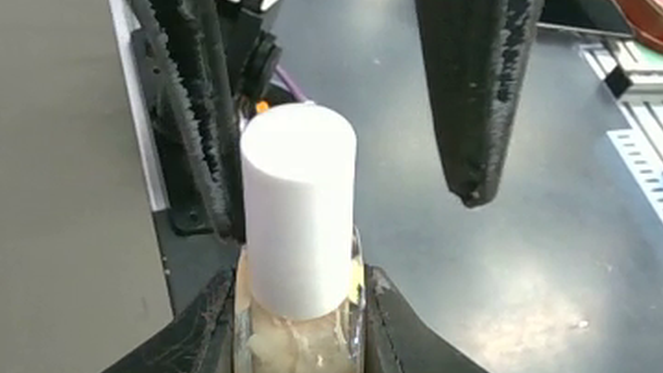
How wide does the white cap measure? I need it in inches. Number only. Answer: 0.6
